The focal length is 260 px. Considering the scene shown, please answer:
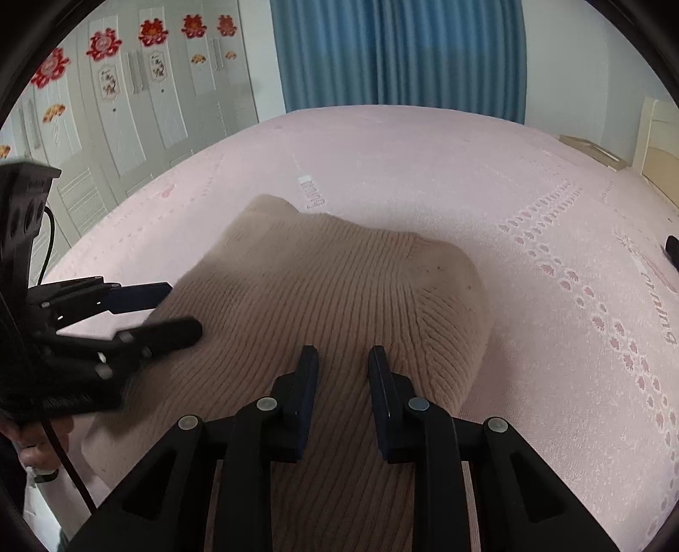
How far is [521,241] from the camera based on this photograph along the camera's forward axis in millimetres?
231

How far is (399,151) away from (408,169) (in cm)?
10.5

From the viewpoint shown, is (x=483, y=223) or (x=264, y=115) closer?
(x=483, y=223)

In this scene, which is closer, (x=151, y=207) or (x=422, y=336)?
(x=422, y=336)

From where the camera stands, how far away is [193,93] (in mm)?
1251

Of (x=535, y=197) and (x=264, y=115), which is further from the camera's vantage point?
(x=264, y=115)

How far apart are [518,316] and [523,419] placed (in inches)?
3.28

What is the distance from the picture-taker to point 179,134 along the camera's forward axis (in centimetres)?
129.9

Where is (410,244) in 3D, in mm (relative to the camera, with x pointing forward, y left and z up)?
(168, -44, 30)

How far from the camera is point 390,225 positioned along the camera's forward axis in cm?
26.5

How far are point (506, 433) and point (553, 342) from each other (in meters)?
0.139

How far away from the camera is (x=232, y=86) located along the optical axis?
5.128 feet

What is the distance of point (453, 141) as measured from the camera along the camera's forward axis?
52.1 cm

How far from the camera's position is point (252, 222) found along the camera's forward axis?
8.33 inches

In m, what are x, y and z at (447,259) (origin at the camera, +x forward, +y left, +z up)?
(0.147, -0.062, 0.018)

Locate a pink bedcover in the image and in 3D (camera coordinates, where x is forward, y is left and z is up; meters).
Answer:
[424,161], at (0.408, -0.144, 0.226)

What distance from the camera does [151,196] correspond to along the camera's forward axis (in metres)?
0.502

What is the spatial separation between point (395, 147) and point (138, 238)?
51.7 cm
